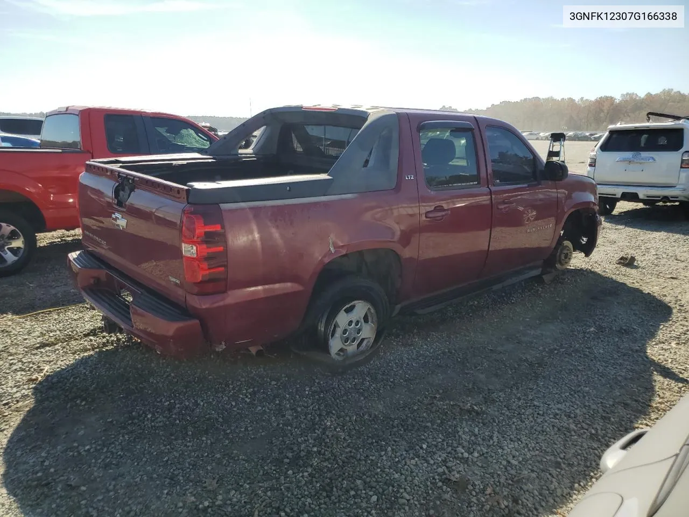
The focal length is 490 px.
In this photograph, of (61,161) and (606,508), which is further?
(61,161)

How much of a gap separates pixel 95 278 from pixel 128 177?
0.84 meters

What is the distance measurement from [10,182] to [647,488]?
6433 mm

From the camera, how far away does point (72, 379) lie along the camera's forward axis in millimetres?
3426

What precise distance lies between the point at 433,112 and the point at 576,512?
127 inches

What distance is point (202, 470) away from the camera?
2.60 meters

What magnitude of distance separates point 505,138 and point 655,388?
2.49 meters

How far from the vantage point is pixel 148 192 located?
120 inches

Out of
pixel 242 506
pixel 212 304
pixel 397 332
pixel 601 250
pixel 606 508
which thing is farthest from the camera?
pixel 601 250

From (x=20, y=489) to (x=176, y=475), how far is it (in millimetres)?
744

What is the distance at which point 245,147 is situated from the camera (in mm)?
5270

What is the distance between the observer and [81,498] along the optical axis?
2.39m

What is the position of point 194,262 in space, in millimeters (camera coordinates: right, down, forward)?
(-834, 19, 2723)

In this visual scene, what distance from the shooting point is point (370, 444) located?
9.37ft

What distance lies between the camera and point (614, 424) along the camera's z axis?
10.4 ft

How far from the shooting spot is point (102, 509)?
2332 mm

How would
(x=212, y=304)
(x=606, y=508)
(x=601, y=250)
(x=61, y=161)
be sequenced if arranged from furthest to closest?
(x=601, y=250) → (x=61, y=161) → (x=212, y=304) → (x=606, y=508)

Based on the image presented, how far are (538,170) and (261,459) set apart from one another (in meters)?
3.86

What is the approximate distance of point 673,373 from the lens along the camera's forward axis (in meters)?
3.80

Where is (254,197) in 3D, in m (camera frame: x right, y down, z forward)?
(-0.53, -0.36, 2.89)

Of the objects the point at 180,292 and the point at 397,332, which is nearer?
the point at 180,292

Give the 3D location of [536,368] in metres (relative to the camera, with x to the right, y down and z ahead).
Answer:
(1.50, 0.86, 3.83)

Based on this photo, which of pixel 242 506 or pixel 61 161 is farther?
pixel 61 161
